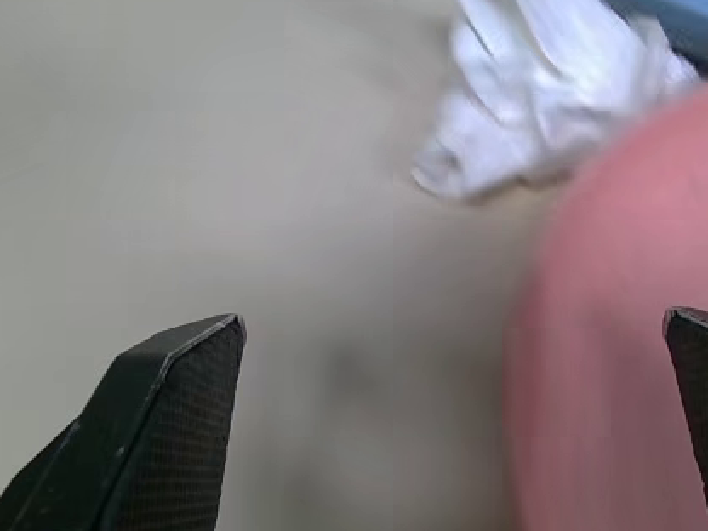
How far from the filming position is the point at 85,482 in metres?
0.061

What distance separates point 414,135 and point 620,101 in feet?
0.179

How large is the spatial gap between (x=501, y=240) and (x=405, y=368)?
0.140ft

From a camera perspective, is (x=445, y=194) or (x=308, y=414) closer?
(x=308, y=414)

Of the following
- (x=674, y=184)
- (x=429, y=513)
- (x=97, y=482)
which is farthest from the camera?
(x=674, y=184)

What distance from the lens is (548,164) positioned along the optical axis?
164 millimetres

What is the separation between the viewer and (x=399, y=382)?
13.8 cm

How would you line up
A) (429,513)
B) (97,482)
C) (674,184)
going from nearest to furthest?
(97,482) < (429,513) < (674,184)

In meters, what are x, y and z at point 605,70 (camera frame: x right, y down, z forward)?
(0.057, -0.044, 0.152)

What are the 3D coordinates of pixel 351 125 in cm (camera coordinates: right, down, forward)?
(0.0, -3.9, 18.8)

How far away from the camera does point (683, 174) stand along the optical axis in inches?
6.14

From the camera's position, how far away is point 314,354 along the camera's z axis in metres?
0.144

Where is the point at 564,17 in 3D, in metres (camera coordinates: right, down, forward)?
(0.048, -0.056, 0.152)

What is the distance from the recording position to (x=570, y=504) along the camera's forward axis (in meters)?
0.115

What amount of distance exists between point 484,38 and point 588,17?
0.077 feet

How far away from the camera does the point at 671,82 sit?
0.562 ft

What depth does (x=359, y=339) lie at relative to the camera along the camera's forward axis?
5.74 inches

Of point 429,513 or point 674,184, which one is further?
point 674,184

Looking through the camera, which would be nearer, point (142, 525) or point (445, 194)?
point (142, 525)

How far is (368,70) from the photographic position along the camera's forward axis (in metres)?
0.201

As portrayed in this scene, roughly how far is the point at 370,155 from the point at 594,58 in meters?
0.061

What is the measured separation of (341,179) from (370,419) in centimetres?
6.9
